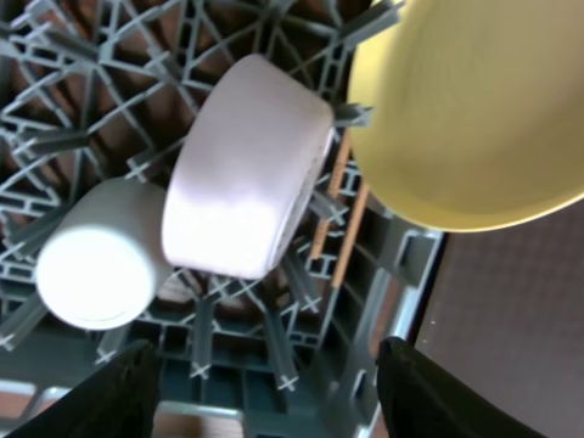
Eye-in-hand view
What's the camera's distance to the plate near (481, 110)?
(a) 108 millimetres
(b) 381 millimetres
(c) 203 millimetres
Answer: (c)
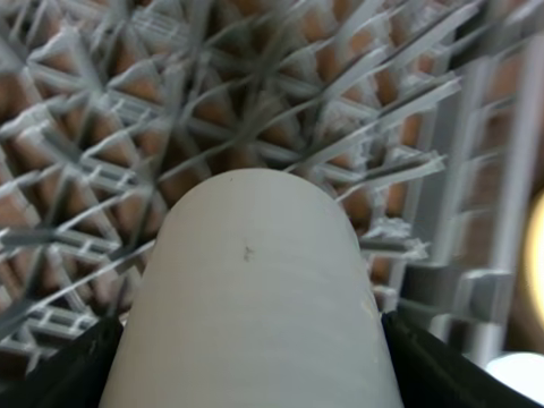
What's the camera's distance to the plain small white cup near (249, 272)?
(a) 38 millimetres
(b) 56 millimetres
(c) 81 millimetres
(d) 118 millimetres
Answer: (c)
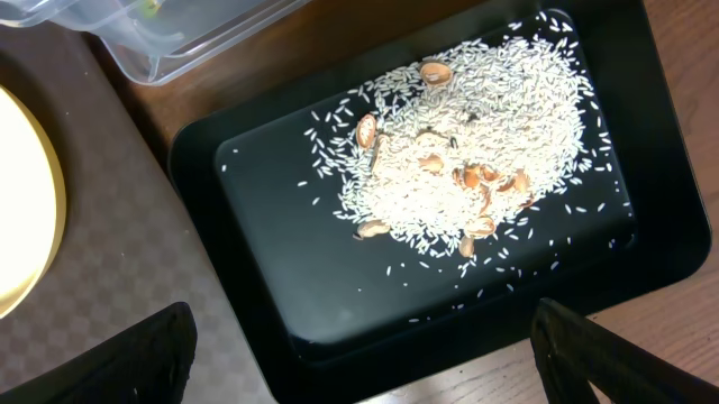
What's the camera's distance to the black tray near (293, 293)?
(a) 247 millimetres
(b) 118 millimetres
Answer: (a)
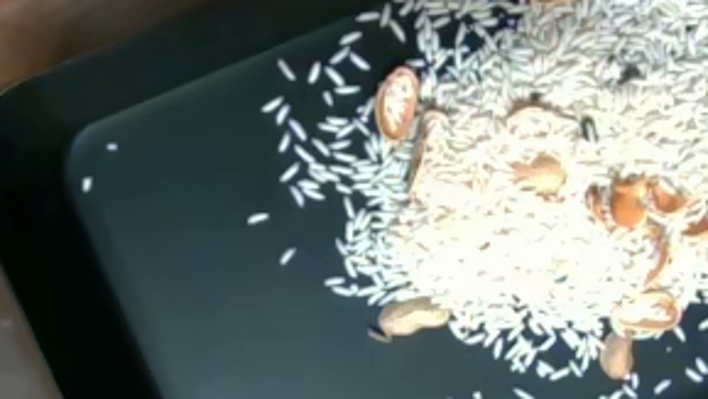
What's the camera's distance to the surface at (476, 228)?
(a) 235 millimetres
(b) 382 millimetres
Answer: (a)
